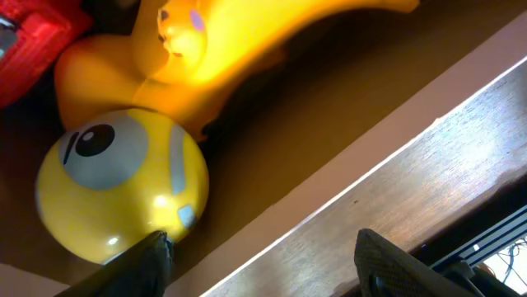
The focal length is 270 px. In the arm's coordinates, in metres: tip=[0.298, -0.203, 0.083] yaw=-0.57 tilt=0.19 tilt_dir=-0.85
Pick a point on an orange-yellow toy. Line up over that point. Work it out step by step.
Orange-yellow toy: pixel (170, 69)
Spot straight below the gripper: (237, 132)
Error right in the image ≈ -0.026 m
Error up in the image ≈ 0.054 m
Image right, in the arm's axes = (cos(yaw), sin(yaw)) = (cos(-0.57), sin(-0.57)) = (0.842, -0.540)
Image up, in the arm's axes = (-sin(yaw), cos(yaw)) = (0.540, 0.842)
Move = error right × image right + error up × image up = -0.026 × (0.842, -0.540) + 0.054 × (0.540, 0.842) = (0.007, 0.060) m
New position = tip + move = (0.298, -0.203) + (0.007, 0.060) = (0.305, -0.143) m
Distance to move = √(0.007² + 0.060²) = 0.060 m
Lined up already (within 0.02 m)? 0.060 ≥ 0.02, so no
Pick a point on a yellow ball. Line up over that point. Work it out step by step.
Yellow ball: pixel (123, 180)
Spot straight below the gripper: (237, 132)
Error right in the image ≈ -0.044 m
Error up in the image ≈ 0.024 m (measured in the arm's xy plane; from this camera angle, the point appears below the landing spot)
Image right, in the arm's axes = (cos(yaw), sin(yaw)) = (cos(-0.57), sin(-0.57)) = (0.842, -0.540)
Image up, in the arm's axes = (-sin(yaw), cos(yaw)) = (0.540, 0.842)
Move = error right × image right + error up × image up = -0.044 × (0.842, -0.540) + 0.024 × (0.540, 0.842) = (-0.024, 0.044) m
New position = tip + move = (0.298, -0.203) + (-0.024, 0.044) = (0.274, -0.159) m
Distance to move = √((-0.024)² + 0.044²) = 0.050 m
Lined up already (within 0.02 m)? 0.050 ≥ 0.02, so no
